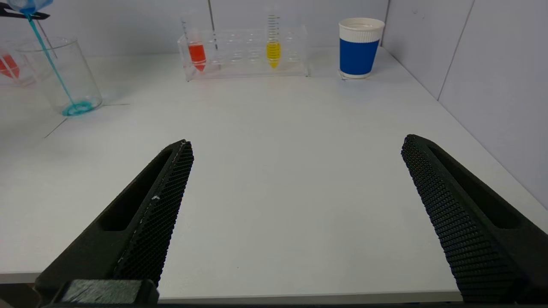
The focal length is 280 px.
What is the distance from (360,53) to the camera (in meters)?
0.480

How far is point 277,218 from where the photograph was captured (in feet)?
0.880

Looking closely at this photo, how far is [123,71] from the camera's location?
1.951 ft

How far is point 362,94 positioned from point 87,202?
16.35 inches

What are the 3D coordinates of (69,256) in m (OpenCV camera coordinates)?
(-0.052, 0.025, 0.069)

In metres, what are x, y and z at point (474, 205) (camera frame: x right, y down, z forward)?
(0.059, 0.014, 0.082)

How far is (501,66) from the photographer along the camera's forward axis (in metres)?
0.315

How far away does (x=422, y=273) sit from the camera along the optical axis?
21.9 cm

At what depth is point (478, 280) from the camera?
0.077 m

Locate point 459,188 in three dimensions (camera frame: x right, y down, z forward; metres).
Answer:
(0.059, 0.010, 0.089)

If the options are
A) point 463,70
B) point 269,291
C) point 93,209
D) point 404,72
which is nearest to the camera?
point 269,291

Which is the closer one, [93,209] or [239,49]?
[93,209]

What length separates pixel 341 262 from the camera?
23.0cm

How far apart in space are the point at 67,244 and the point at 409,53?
597 millimetres

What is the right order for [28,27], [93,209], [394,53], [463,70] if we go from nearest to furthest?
[93,209], [463,70], [394,53], [28,27]

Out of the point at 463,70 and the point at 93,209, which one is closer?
the point at 93,209

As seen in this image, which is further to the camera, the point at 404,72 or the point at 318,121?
the point at 404,72

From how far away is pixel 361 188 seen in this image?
296 mm

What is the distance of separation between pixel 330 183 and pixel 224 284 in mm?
149

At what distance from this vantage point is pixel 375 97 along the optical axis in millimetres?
457

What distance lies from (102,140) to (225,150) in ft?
0.591

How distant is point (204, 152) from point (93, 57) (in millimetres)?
544

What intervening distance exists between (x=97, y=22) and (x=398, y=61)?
2.227ft
